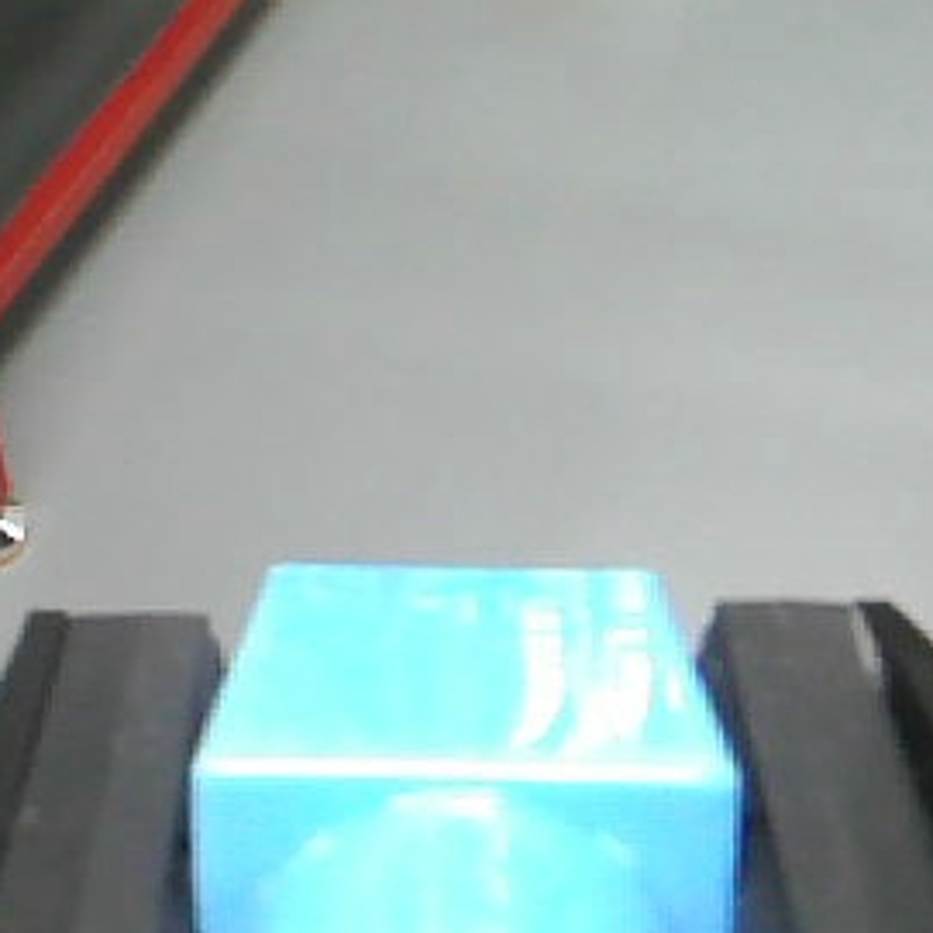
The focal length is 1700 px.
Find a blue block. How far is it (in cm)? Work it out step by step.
Position in the image: (466, 776)
Edge pixels: (194, 858), (735, 858)
Size in the image = 735 - 194 = 541 px
True size ~ 2.9 cm
Depth = focal length * true size / size in the image = 1700 * 2.9 / 541 = 9.1 cm
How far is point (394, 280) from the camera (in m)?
1.90
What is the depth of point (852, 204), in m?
1.99
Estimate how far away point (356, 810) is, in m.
0.09
